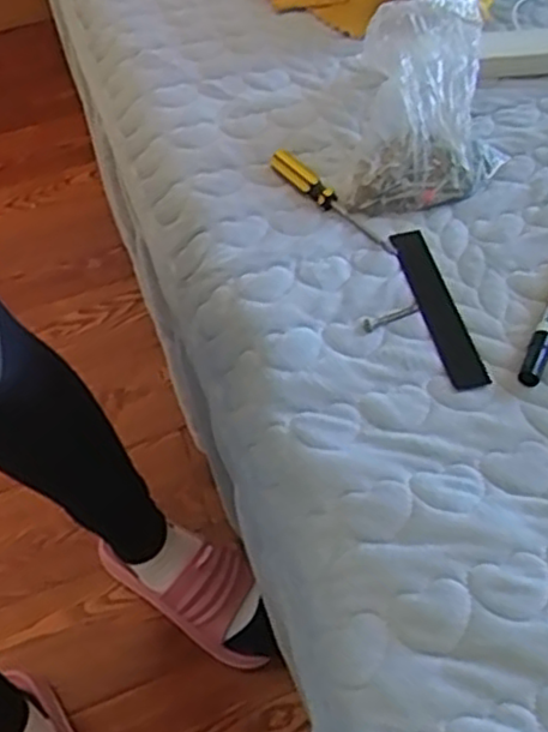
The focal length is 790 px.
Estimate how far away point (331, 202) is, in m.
0.598
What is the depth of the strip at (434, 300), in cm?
54.0
